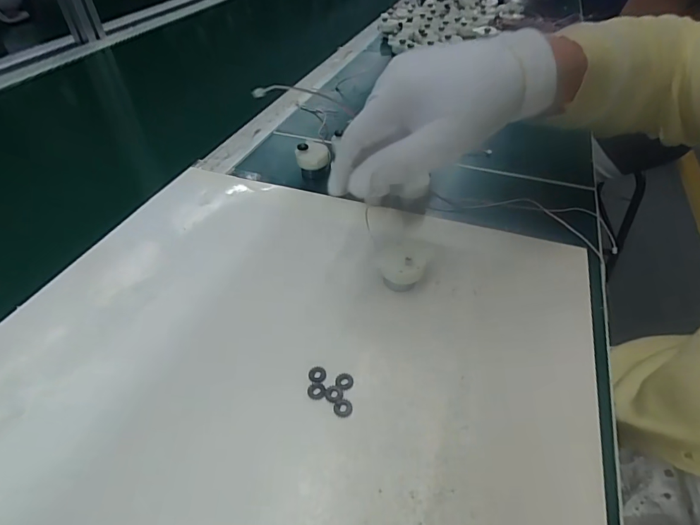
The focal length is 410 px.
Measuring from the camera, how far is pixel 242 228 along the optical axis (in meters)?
0.355

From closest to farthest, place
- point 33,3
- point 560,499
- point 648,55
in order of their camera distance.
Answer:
point 560,499 → point 648,55 → point 33,3

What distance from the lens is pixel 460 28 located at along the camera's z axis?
2.249ft

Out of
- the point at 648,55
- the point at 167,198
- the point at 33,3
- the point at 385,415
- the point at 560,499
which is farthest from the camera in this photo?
the point at 33,3

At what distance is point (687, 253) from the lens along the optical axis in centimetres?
118.1

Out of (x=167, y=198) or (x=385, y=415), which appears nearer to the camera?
(x=385, y=415)

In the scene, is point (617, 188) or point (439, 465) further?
point (617, 188)

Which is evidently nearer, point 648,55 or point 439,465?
point 439,465

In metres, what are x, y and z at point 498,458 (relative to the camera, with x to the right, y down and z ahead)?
(0.078, 0.102, 0.214)

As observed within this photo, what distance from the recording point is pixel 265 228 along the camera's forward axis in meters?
0.352

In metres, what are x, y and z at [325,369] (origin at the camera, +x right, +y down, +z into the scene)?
(-0.015, 0.067, 0.256)

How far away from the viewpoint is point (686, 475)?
0.210m

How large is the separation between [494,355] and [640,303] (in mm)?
1285

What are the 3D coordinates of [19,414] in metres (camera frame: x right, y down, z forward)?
(-0.194, 0.089, 0.239)

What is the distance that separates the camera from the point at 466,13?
728 millimetres

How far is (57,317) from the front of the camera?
0.287 metres

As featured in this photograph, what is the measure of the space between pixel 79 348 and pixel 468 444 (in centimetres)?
25.2

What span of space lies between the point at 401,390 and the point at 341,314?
0.225 feet

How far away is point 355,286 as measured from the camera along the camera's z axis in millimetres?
305

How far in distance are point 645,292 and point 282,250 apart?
133.0cm

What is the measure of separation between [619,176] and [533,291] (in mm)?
828

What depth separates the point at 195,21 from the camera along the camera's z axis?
104.1 cm

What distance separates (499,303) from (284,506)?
0.187m
